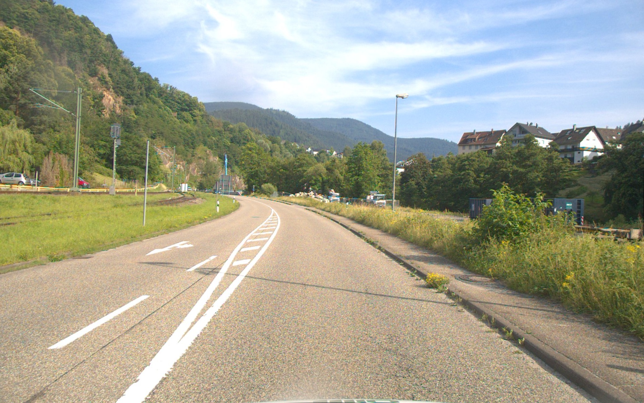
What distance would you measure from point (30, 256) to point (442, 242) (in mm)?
10578

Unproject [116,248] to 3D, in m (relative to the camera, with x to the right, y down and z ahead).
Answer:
(-6.39, 1.46, 16.42)

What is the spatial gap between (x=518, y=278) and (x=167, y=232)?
17.3 meters

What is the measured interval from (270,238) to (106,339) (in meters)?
15.1

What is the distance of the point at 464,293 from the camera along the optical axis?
865cm

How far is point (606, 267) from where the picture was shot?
7728 millimetres

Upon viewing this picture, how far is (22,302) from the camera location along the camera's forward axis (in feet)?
25.8

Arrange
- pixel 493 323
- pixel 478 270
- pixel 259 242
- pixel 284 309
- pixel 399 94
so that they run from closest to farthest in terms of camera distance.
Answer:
pixel 493 323
pixel 284 309
pixel 478 270
pixel 259 242
pixel 399 94

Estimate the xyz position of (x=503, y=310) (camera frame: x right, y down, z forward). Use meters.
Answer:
(2.36, 1.43, 7.27)

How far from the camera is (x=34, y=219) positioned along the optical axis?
903 inches

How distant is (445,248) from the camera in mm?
14896

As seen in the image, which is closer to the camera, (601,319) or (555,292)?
(601,319)

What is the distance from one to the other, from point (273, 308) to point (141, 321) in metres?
1.83

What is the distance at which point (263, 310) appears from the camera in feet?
24.8

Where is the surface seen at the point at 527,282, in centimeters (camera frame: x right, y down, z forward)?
(339, 136, 917)

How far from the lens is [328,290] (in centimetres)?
933

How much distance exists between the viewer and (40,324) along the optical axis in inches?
261

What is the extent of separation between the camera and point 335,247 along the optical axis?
17.5 metres

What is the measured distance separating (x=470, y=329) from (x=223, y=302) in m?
3.62

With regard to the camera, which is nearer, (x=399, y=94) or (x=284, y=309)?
(x=284, y=309)

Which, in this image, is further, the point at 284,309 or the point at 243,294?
the point at 243,294

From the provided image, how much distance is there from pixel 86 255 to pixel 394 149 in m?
24.5

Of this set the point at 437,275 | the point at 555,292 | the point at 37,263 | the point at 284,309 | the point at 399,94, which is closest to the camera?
the point at 284,309
